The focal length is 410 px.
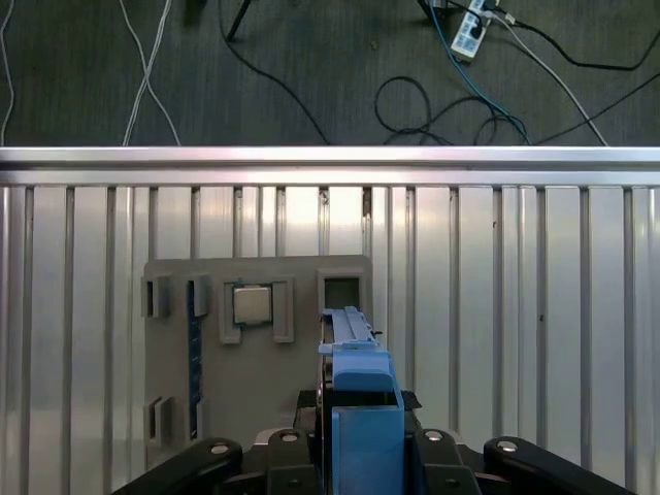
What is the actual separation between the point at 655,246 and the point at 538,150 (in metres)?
0.14

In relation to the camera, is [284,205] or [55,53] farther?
[55,53]

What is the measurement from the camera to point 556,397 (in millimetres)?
372

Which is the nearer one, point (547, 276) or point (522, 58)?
point (547, 276)

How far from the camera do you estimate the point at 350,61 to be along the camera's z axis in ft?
4.04

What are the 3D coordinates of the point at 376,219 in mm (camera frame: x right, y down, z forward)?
(46, -30, 378)

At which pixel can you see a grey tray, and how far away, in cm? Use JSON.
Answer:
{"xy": [248, 382], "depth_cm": 36.8}

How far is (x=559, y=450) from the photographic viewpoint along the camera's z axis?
0.37 m

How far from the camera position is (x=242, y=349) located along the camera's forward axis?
0.37 meters

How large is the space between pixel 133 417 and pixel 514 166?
42.3 centimetres

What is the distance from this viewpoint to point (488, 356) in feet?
1.23

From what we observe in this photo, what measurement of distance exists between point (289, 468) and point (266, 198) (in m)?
0.31

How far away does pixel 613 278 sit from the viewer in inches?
14.67

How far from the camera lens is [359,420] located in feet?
0.39

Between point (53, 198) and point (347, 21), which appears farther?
point (347, 21)

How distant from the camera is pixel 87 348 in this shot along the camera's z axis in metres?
0.38

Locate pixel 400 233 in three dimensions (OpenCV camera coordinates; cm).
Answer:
(6.7, -1.7, 37.8)

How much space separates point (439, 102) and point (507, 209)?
3.153ft
